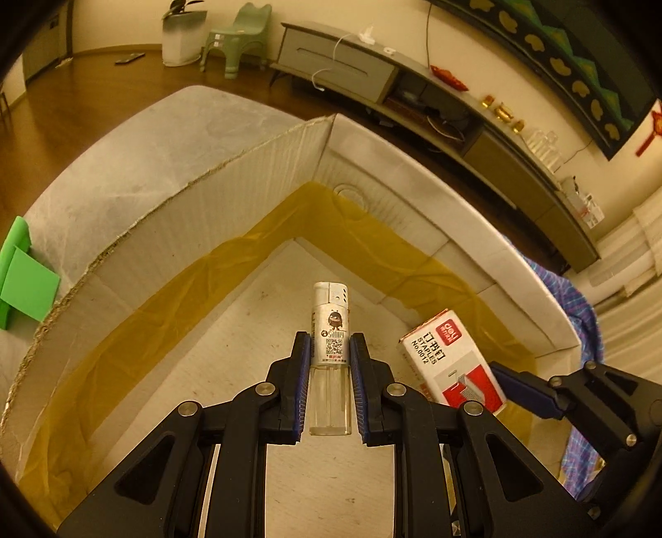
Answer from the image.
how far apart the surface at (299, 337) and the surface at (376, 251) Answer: 84 mm
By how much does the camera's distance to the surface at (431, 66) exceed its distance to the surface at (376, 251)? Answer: 752 mm
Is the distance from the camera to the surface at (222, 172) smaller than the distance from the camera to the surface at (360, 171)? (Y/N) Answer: Y
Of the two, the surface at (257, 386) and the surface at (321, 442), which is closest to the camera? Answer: The surface at (257, 386)
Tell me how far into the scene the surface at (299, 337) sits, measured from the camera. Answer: 114 mm
